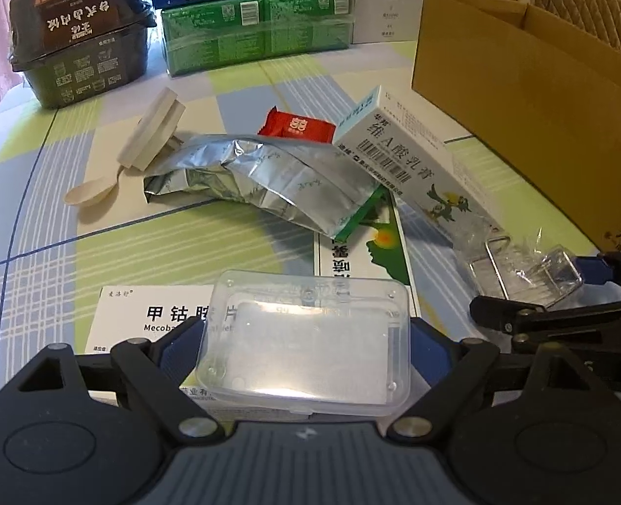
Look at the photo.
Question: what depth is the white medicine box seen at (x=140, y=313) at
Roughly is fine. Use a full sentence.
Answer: The distance from the camera to the white medicine box seen at (x=140, y=313) is 18 centimeters.

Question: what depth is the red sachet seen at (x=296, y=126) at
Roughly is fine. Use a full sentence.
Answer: The distance from the camera to the red sachet seen at (x=296, y=126) is 30 centimeters.

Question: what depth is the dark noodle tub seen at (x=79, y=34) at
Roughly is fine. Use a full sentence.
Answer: The distance from the camera to the dark noodle tub seen at (x=79, y=34) is 31 centimeters.

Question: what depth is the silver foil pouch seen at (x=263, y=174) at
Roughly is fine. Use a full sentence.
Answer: The distance from the camera to the silver foil pouch seen at (x=263, y=174) is 21 centimeters.

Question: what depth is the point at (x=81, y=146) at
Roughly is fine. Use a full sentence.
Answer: The distance from the camera to the point at (x=81, y=146) is 32 centimeters.

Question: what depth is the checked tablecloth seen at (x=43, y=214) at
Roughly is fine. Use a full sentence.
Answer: The distance from the camera to the checked tablecloth seen at (x=43, y=214) is 26 centimeters.

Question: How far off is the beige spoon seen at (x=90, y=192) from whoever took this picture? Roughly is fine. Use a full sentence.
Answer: From the lens, the beige spoon seen at (x=90, y=192) is about 27 centimeters away.

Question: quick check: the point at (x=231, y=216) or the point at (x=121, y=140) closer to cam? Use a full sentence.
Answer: Checking the point at (x=231, y=216) against the point at (x=121, y=140), the one with less depth is the point at (x=231, y=216).

